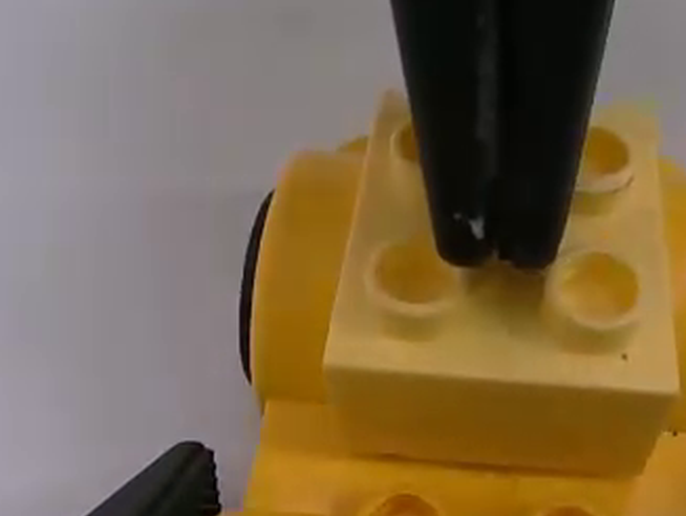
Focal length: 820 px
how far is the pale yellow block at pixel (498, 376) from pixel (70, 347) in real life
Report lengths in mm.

73 mm

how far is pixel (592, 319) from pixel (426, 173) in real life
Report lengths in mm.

21 mm

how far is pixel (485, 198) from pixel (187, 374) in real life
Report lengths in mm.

63 mm

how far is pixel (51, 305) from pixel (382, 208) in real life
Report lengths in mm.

65 mm

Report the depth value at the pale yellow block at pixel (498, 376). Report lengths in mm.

76 mm

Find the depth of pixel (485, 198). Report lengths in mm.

74 mm

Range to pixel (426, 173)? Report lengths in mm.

74 mm

